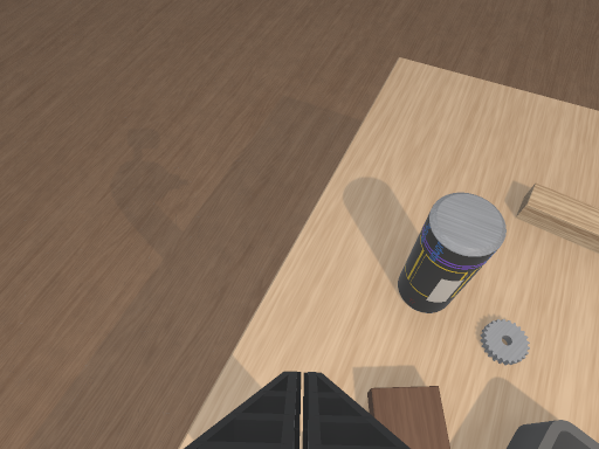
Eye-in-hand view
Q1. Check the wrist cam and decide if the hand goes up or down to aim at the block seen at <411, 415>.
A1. Shift down, then it points at the block seen at <411, 415>.

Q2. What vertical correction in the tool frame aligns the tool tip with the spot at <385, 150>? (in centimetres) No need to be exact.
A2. 9 cm up.

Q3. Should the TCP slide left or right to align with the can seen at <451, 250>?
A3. It's right for the can seen at <451, 250>.

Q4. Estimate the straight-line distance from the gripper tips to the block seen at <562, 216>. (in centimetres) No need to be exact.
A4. About 38 cm from the block seen at <562, 216>.

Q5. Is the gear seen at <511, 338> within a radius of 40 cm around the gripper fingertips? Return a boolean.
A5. true

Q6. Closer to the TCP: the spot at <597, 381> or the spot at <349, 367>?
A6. Closest is the spot at <349, 367>.

